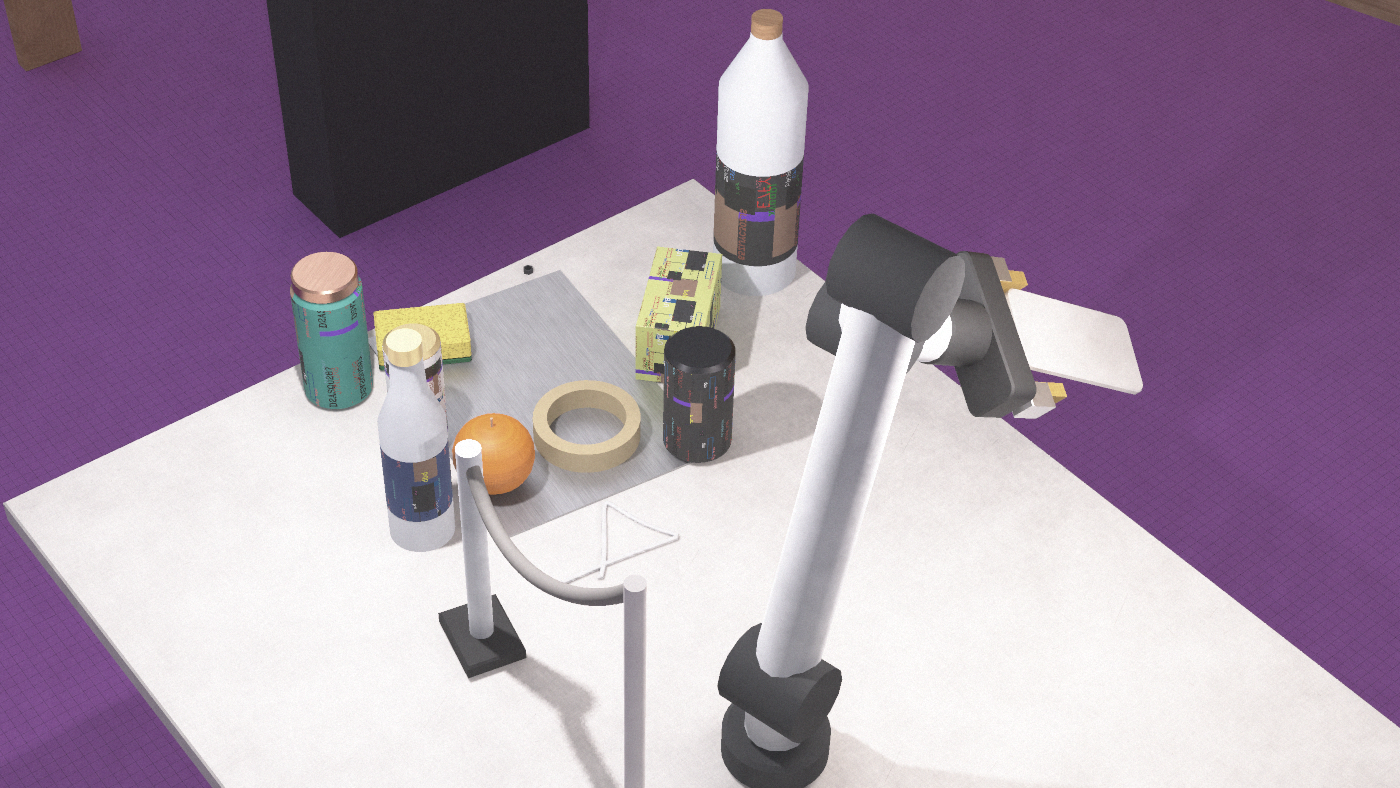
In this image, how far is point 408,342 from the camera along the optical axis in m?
1.76

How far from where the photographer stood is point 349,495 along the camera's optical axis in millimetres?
1953

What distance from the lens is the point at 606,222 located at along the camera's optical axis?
225.9 centimetres

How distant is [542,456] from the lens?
6.535ft

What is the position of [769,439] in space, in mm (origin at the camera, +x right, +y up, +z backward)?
(67, -44, -2020)

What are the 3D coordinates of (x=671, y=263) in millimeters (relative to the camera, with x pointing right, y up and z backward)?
(-29, 131, -2095)

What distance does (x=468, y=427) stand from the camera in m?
1.93

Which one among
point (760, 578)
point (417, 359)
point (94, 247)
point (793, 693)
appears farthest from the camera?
point (94, 247)

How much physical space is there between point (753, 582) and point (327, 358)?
460mm

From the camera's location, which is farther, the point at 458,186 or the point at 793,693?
the point at 458,186

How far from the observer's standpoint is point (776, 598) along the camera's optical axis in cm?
163.1

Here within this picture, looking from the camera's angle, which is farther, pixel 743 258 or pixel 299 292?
pixel 743 258

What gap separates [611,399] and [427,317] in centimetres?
21.4

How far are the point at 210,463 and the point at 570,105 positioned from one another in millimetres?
1887

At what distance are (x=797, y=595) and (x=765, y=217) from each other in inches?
23.34

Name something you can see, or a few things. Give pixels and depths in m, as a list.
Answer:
- jar [331,330]: 1.960 m

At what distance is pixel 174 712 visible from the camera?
176.3 cm

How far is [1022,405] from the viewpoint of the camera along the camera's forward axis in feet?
5.71
